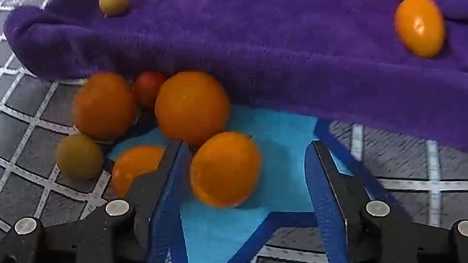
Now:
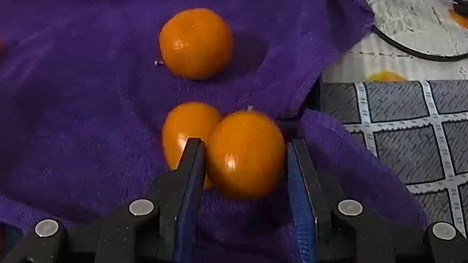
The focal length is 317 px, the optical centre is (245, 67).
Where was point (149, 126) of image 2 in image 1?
[366, 20]
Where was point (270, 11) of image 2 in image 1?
out of view
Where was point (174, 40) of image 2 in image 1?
out of view
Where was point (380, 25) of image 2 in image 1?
out of view
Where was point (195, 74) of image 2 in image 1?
out of view
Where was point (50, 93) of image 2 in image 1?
out of view
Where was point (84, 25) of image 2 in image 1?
out of view
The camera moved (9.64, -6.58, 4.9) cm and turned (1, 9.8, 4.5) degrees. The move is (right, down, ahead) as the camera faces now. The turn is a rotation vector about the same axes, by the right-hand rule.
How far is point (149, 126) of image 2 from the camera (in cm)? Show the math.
Same point in image 1: (366, 20)
Lens distortion: too large to triangulate
Depth by eye ≈ 16.6 cm
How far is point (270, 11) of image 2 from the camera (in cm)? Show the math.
Same point in image 1: out of view, so can't triangulate
Depth by eye ≈ 21.8 cm
